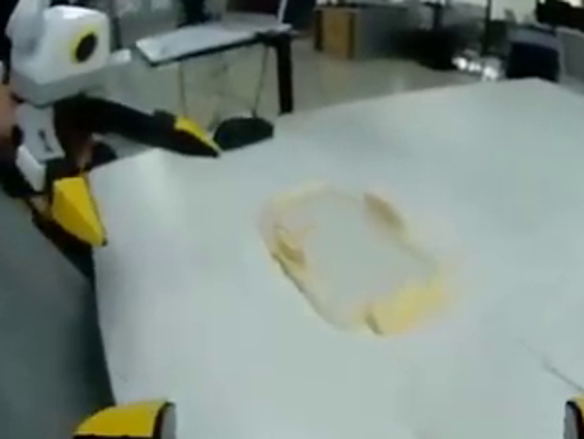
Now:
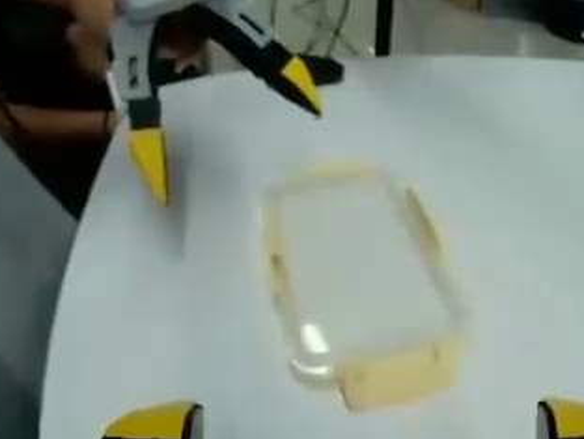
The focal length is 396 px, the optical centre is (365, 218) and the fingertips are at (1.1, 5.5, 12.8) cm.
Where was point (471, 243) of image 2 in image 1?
[431, 224]
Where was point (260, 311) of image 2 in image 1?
[290, 293]
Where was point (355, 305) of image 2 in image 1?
[359, 274]
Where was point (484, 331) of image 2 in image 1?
[458, 274]
